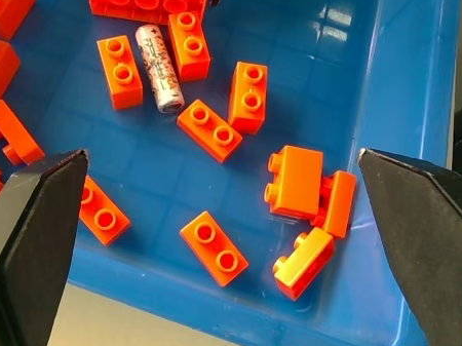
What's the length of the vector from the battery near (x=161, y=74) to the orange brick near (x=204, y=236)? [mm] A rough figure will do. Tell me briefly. About 77 millimetres, straight-line.
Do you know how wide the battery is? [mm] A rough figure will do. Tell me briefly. Just about 12 millimetres.
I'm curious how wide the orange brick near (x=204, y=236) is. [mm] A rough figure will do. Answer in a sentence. I'd estimate 15 millimetres.
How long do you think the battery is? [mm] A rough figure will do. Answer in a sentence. It's about 46 millimetres long.
